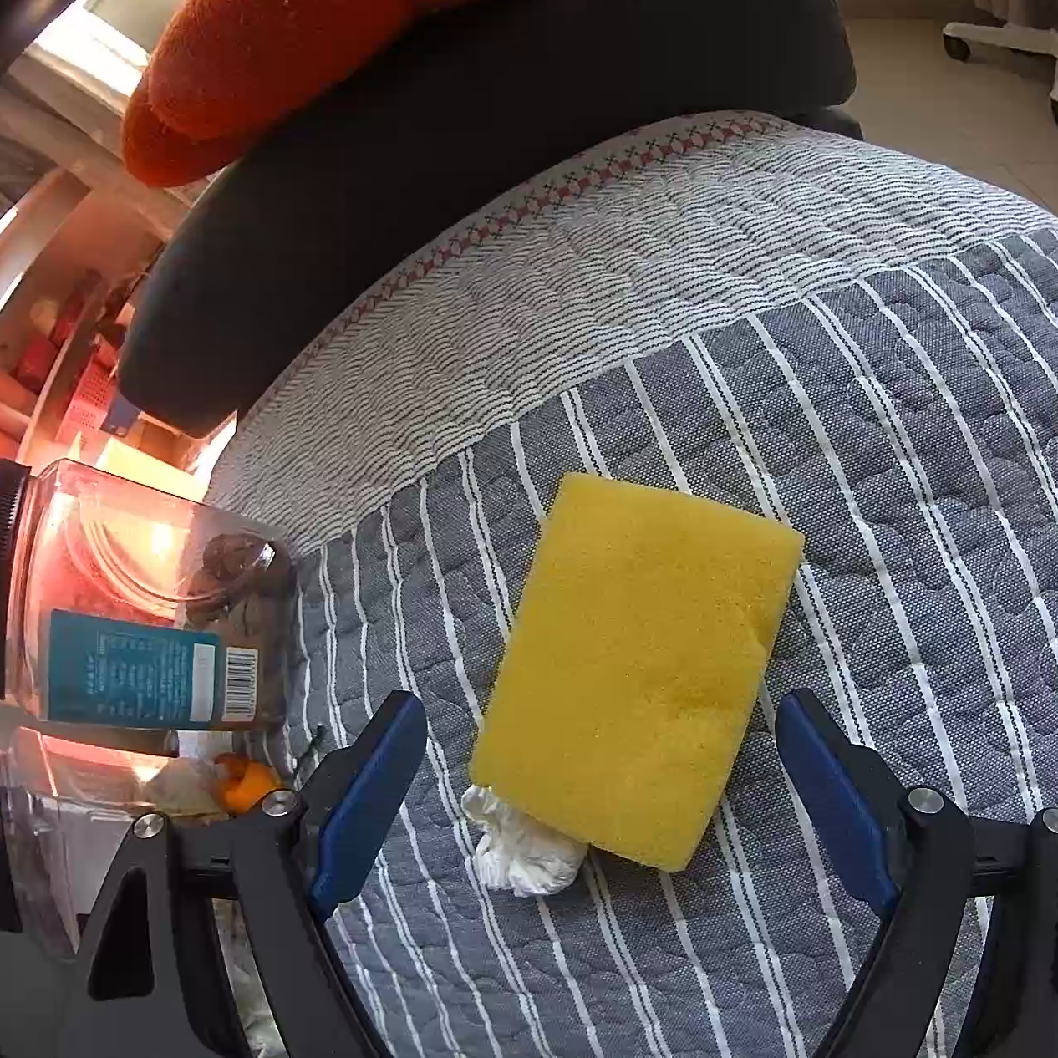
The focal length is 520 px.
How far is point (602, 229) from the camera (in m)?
0.16
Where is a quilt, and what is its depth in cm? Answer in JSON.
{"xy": [976, 516], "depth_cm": 9.9}
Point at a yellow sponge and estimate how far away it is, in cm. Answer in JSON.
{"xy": [642, 666], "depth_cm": 10.5}
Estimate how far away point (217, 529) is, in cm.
16.2
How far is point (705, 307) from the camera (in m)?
0.14
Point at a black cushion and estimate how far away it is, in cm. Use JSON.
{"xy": [475, 156], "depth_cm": 19.2}
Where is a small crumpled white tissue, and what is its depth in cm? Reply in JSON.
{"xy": [525, 850], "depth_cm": 11.3}
